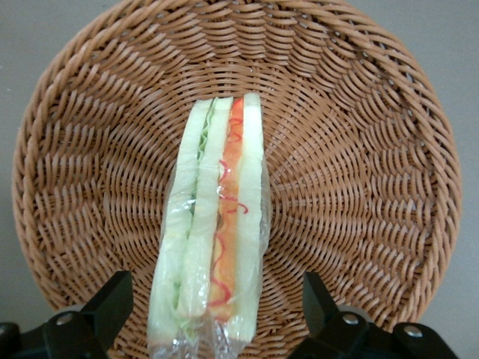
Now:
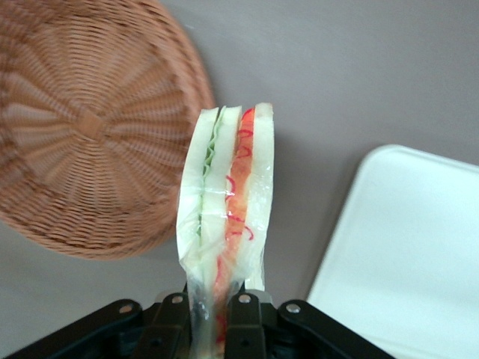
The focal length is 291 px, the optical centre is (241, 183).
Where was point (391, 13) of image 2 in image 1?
out of view
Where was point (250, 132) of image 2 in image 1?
moved
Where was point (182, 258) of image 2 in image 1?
moved
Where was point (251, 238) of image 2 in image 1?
moved
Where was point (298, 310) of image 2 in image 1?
on the gripper
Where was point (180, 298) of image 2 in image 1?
on the gripper
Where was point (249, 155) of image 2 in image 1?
moved
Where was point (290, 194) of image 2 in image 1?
out of view
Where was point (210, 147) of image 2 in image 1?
moved
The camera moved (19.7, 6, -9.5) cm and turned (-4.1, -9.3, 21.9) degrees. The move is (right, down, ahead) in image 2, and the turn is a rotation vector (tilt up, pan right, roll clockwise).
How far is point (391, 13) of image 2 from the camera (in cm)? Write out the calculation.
In image 1: out of view, so can't triangulate
Depth ≈ 27.7 cm
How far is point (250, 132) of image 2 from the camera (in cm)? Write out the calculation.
In image 1: it moved, so can't triangulate
Depth ≈ 16.7 cm
